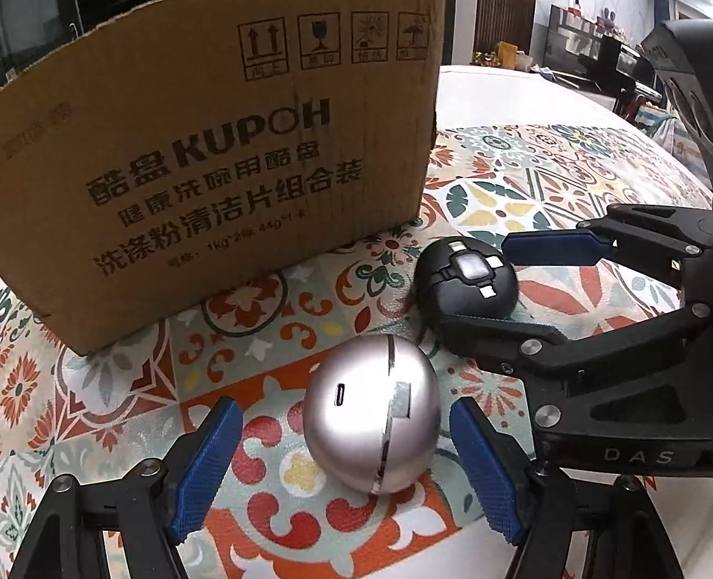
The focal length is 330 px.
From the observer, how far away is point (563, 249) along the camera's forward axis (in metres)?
0.138

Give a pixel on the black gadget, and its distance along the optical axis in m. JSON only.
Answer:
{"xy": [466, 282], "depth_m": 0.143}

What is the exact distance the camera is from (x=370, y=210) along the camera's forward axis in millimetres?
181

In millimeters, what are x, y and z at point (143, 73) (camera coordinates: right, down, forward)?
(-69, -74, 76)

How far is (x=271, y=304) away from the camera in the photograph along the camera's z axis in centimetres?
16.9

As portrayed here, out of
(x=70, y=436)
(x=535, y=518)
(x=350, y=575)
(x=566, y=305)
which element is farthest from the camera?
(x=566, y=305)

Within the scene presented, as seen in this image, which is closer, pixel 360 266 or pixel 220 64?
pixel 220 64

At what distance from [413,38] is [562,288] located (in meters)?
0.159

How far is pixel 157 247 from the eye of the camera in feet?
0.422

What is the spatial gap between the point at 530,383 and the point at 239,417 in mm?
97

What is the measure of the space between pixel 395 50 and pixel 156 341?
0.183m

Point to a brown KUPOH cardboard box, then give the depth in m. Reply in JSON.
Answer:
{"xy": [220, 163], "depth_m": 0.118}

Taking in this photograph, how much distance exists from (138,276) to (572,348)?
175 millimetres

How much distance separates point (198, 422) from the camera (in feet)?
0.419

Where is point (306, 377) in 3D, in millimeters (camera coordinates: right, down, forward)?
(-22, 39, 143)

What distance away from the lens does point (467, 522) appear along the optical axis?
10.1 centimetres

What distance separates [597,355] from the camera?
0.075m

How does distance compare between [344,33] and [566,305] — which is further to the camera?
[566,305]

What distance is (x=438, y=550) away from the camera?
3.71 inches
